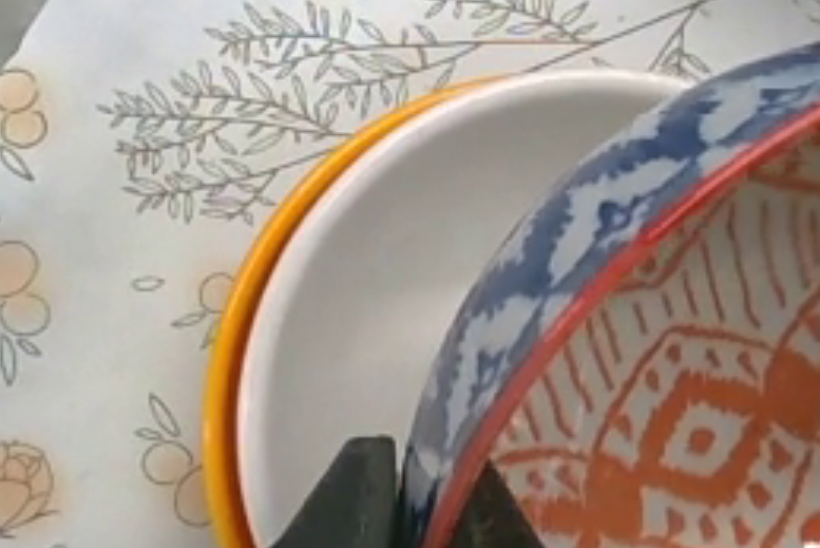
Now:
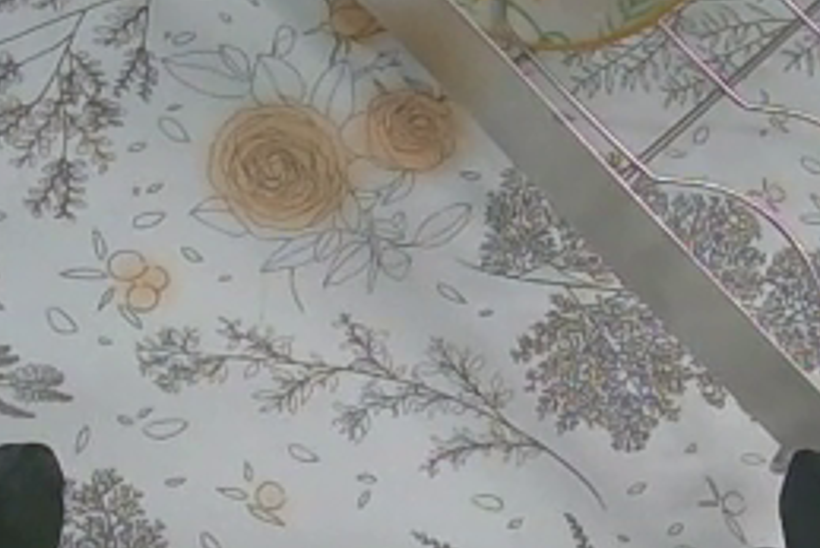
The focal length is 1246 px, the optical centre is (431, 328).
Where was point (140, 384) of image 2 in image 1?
out of view
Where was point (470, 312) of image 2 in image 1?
out of view
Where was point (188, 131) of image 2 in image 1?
out of view
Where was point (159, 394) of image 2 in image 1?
out of view
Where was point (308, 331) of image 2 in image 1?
out of view
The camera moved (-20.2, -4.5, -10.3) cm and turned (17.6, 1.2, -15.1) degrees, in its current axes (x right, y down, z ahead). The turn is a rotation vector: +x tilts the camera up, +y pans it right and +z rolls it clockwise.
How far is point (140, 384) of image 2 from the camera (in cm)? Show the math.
Same point in image 1: out of view, so can't triangulate
Estimated depth ≈ 32.2 cm
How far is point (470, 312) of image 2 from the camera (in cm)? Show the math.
Same point in image 1: out of view, so can't triangulate
Estimated depth ≈ 35.0 cm
